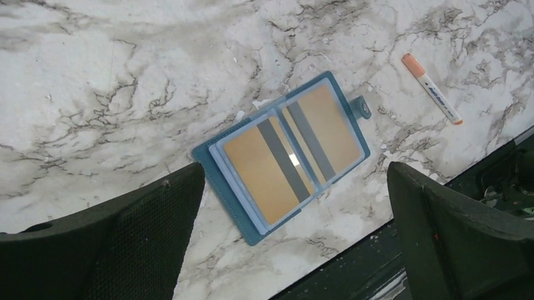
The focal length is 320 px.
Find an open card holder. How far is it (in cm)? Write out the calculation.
Pixel: (247, 231)
Edges: (219, 200), (365, 104)
Size in pixels = √((365 − 219)² + (200 − 104)²) = 175 px
Real size ≈ 16.2 cm
Depth = focal length × real size / size in pixels = 320 × 16.2 / 175 = 29.6 cm
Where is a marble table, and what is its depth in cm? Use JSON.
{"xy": [109, 38], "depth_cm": 23.7}
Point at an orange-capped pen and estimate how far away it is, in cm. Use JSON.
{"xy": [433, 87], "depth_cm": 38.8}
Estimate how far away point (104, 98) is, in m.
0.235
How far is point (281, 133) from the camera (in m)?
0.290
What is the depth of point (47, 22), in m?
0.220
